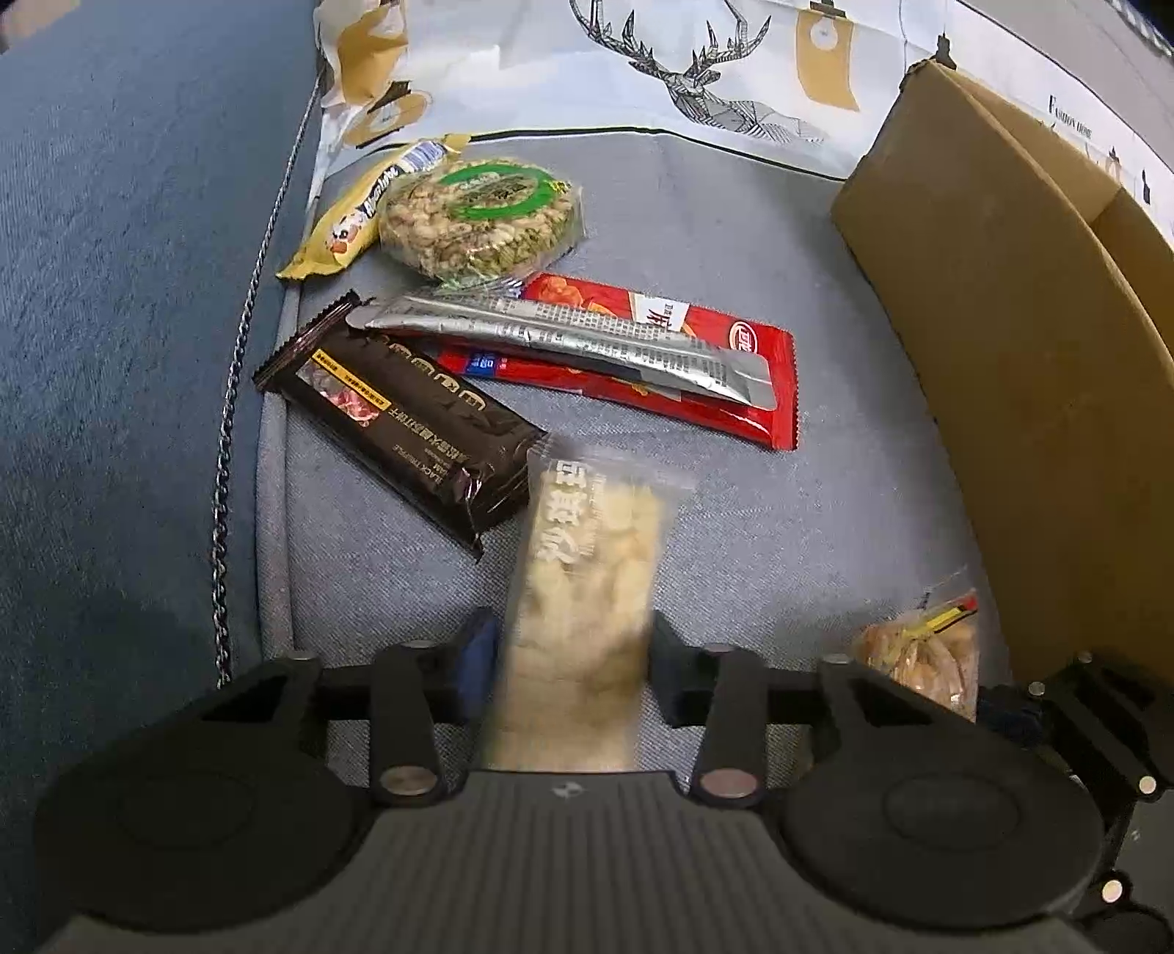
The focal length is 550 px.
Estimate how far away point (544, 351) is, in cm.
19.2
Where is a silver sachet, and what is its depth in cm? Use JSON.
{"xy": [573, 338], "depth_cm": 19.0}
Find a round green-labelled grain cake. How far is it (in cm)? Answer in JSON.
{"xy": [483, 213], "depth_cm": 20.1}
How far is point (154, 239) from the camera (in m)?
0.100
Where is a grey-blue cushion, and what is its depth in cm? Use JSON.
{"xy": [771, 514], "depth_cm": 19.5}
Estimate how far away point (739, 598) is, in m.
0.180
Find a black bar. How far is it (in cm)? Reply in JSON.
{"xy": [412, 418], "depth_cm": 17.7}
